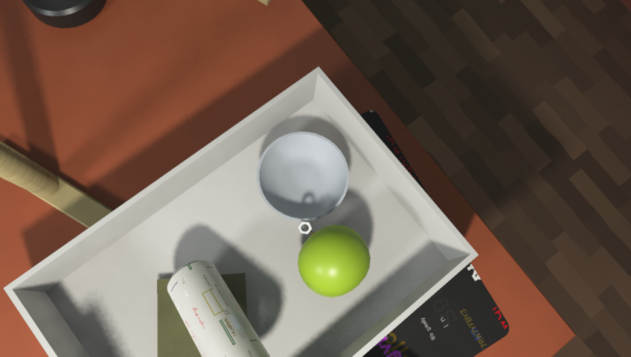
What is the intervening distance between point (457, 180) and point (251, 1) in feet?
2.716

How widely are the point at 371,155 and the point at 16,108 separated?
41.7 cm

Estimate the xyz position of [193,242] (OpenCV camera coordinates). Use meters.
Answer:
(-0.137, 0.071, 0.581)

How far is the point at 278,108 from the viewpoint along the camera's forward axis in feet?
1.878

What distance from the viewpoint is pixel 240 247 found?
58.3 centimetres

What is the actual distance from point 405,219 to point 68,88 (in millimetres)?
428

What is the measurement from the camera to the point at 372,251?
592mm

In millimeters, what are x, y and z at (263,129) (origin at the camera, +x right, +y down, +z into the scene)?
(-60, -57, 596)

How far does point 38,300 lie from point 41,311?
0.053 ft

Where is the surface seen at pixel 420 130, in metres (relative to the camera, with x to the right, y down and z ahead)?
(0.272, -0.125, 1.351)

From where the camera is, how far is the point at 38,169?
52.8 cm

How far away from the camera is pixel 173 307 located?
0.553 metres

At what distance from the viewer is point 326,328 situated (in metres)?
0.568

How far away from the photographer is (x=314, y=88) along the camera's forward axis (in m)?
0.599

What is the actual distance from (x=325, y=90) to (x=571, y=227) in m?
0.998

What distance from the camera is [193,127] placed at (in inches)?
24.30

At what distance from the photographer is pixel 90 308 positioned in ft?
1.823

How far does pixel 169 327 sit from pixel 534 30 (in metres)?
1.312
